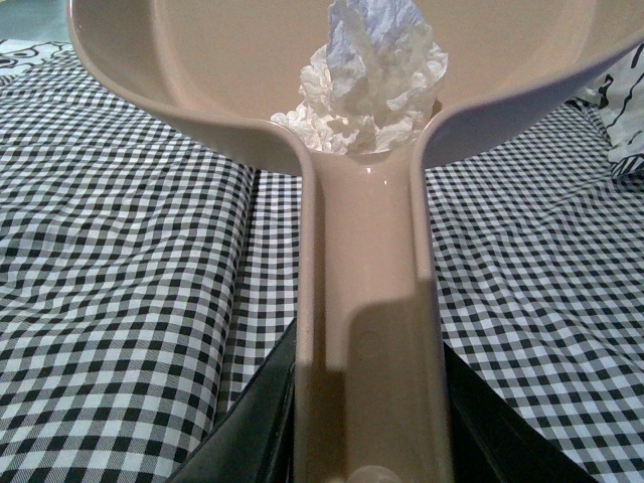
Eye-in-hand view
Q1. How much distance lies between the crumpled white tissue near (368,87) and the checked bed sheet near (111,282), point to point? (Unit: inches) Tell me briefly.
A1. Somewhere around 15 inches.

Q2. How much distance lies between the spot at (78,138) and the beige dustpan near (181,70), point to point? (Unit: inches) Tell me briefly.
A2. Somewhere around 21 inches.

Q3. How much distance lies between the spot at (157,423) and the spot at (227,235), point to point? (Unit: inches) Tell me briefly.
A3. Somewhere around 10 inches.

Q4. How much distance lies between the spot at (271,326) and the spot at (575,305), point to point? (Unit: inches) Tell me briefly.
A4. Somewhere around 14 inches.

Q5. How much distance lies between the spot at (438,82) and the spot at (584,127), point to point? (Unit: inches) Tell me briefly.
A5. Somewhere around 37 inches.

